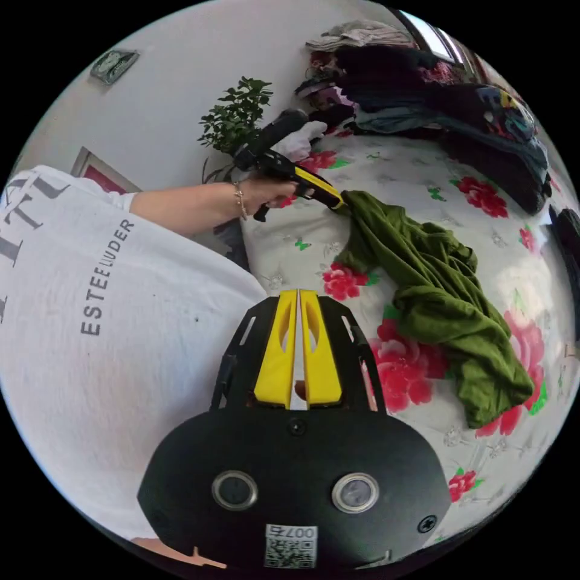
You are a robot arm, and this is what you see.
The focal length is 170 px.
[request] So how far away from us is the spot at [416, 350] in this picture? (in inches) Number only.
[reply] 9.0
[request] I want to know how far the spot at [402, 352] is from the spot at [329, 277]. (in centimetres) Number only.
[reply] 20.8
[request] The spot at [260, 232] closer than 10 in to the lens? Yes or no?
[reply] No
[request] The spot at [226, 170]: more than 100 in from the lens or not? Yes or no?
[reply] No
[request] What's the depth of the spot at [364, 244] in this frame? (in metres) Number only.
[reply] 0.327
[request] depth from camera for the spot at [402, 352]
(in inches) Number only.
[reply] 9.5
